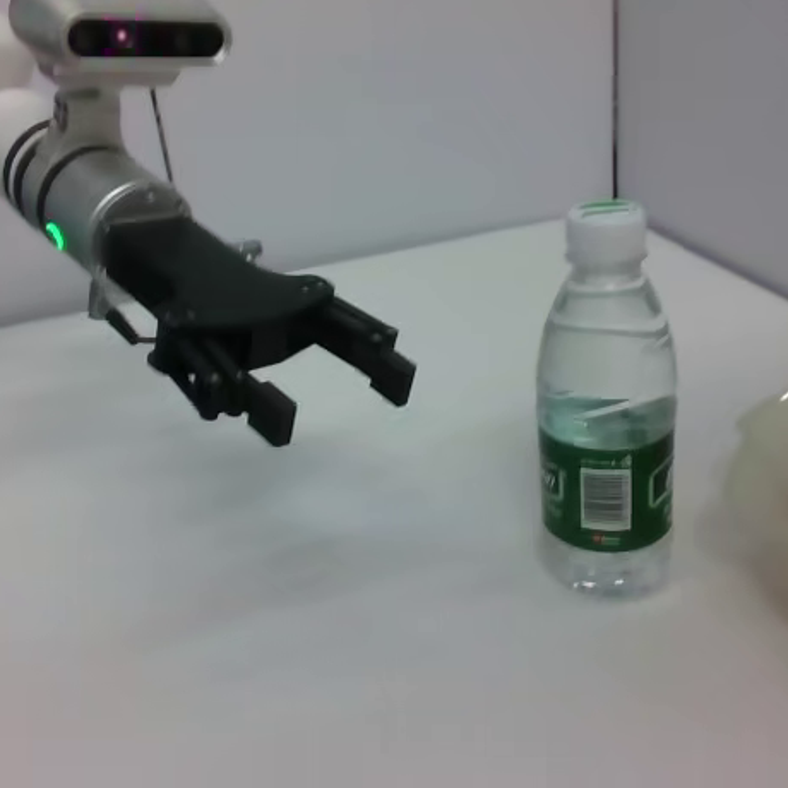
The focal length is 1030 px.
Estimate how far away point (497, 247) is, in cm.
92.0
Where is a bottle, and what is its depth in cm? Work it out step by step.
Pixel: (607, 376)
Edges: (538, 398), (675, 398)
Apparent span = 675 - 538 = 137 px
Real span: about 5.8 cm
Depth = focal length * real span / apparent span = 1030 * 5.8 / 137 = 43.6 cm
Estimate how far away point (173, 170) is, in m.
0.855
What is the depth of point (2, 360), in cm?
79.7
